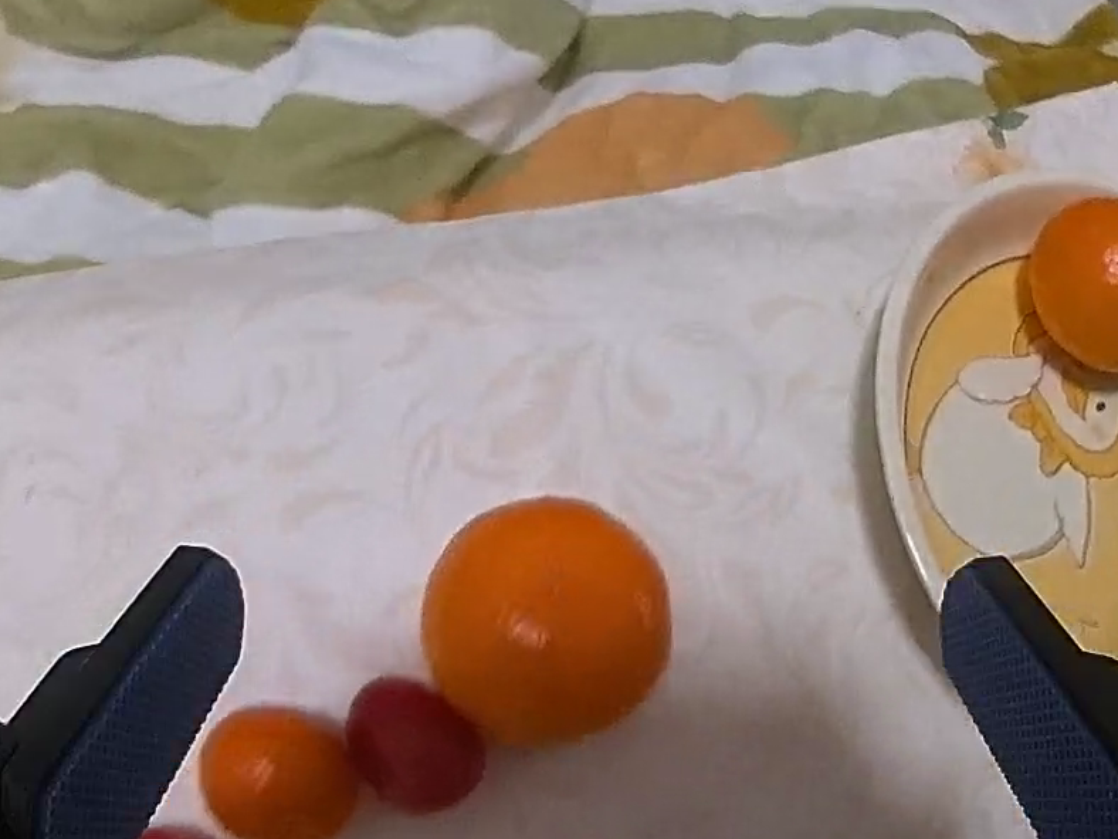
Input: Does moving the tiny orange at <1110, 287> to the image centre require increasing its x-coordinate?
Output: no
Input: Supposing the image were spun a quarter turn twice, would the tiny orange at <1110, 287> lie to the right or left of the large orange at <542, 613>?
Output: left
